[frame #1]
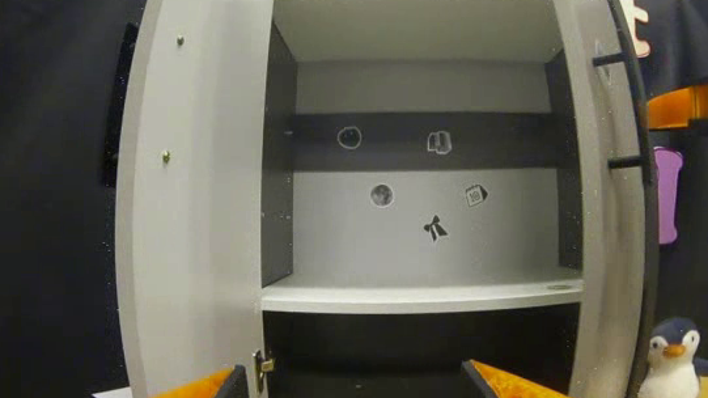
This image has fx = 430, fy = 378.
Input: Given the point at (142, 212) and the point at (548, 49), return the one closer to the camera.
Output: the point at (142, 212)
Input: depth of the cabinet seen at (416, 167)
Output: About 28.2 in.
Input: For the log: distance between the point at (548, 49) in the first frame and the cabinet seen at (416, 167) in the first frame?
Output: About 13.4 in apart.
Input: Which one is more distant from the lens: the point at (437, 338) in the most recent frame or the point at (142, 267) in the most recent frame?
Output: Farther: the point at (437, 338) in the most recent frame
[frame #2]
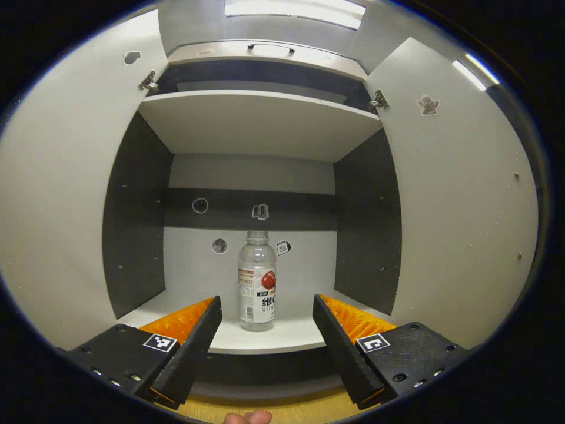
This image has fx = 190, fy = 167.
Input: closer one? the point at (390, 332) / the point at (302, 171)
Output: The nearer one is the point at (390, 332).
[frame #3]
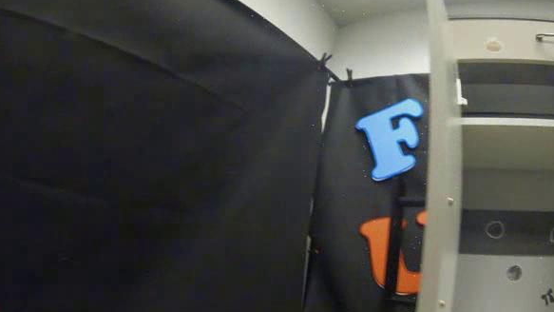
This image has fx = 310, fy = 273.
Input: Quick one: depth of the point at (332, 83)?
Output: Approximately 48.1 in.
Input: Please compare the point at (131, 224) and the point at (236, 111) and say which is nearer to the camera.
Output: The point at (131, 224), it seems.
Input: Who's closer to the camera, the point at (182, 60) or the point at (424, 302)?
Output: The point at (424, 302) is the nearer one.
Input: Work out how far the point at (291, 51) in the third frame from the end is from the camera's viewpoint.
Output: It's 26.8 in away.
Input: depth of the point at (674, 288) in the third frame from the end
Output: About 29.9 in.
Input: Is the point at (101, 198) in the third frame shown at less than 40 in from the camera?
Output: Yes
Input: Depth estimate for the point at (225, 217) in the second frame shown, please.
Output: It's 18.0 in away.
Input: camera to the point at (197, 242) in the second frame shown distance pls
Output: Roughly 17.0 in.
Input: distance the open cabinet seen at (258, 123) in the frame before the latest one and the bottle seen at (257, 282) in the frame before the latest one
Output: Around 12.9 in, point to point.
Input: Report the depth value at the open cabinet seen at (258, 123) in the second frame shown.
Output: The open cabinet seen at (258, 123) in the second frame shown sits about 13.3 in away.
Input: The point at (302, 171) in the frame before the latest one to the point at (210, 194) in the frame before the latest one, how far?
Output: About 10.3 in, straight-line.
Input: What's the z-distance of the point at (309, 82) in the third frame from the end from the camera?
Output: It's 28.8 in away.
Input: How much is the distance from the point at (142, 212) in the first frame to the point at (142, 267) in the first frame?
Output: I get 1.4 in.
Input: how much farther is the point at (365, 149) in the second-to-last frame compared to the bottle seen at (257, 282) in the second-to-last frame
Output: It's 5.2 in deeper.
